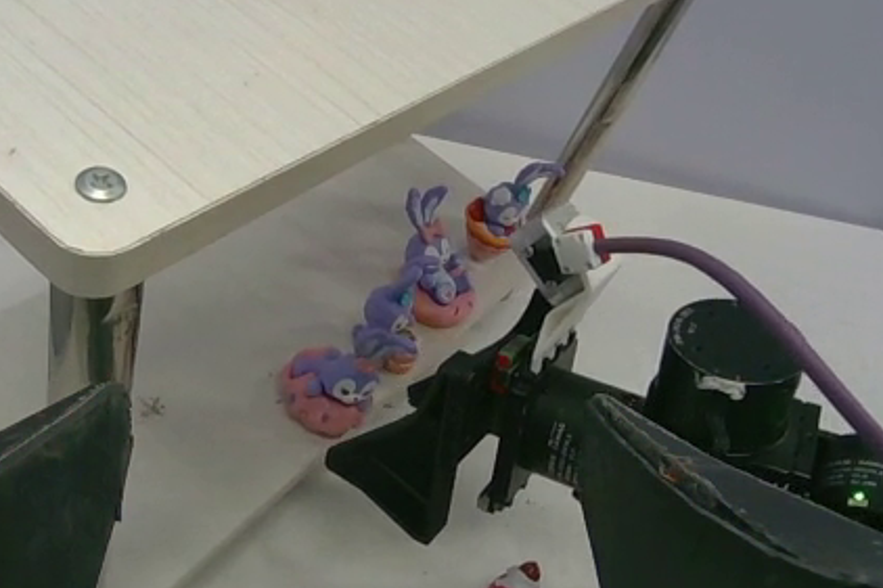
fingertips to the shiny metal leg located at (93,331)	10.4 centimeters.
